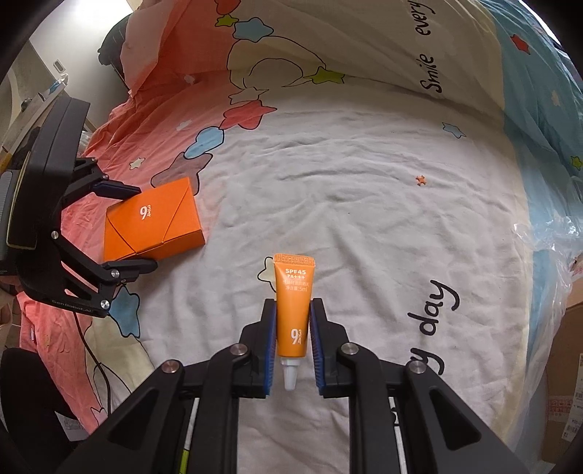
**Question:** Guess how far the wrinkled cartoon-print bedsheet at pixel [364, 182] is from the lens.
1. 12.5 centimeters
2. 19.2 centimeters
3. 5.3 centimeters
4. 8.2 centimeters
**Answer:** 2.

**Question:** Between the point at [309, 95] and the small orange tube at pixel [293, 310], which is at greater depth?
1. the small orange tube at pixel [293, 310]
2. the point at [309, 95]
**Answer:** 2.

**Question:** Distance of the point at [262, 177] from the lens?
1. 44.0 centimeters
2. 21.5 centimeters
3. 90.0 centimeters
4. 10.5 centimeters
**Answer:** 2.

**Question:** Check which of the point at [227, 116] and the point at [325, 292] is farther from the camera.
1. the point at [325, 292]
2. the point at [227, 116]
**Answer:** 2.

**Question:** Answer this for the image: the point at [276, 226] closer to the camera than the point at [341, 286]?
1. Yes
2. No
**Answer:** 2.

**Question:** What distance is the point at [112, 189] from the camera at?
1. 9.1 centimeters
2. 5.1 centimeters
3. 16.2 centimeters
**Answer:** 3.

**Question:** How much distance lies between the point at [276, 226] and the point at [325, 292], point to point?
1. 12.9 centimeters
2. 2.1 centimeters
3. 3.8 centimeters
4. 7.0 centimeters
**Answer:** 4.

